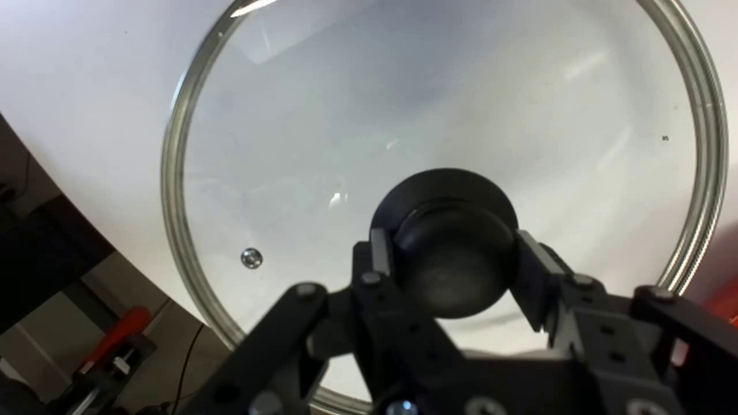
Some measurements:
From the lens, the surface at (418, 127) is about 26.3 cm away.
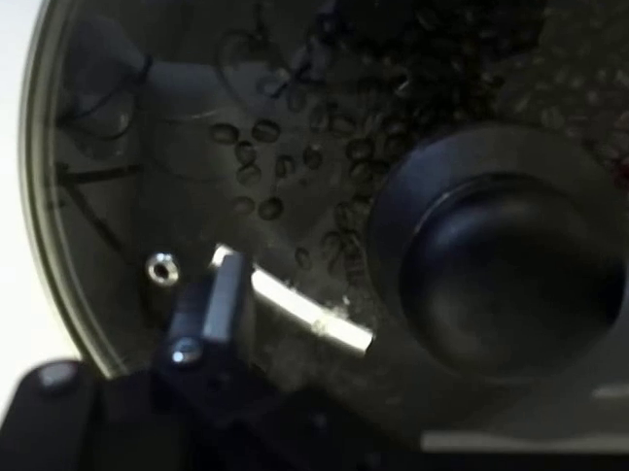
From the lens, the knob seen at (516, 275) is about 15.1 cm away.
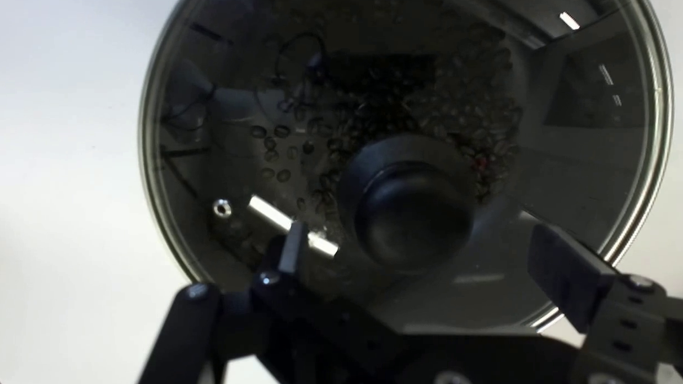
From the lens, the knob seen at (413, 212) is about 15.7 cm away.
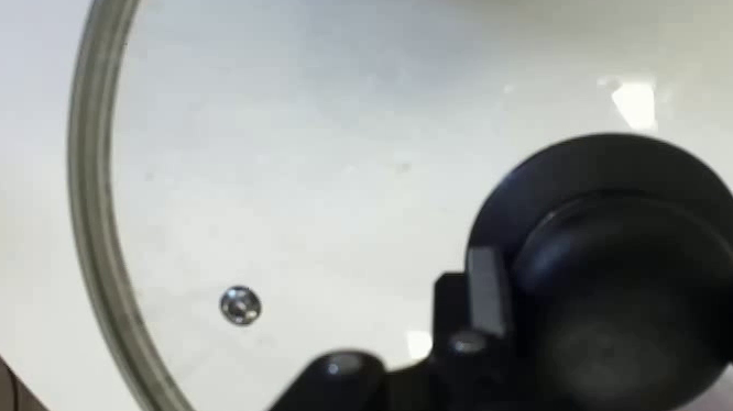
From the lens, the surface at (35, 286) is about 46.7 cm away.
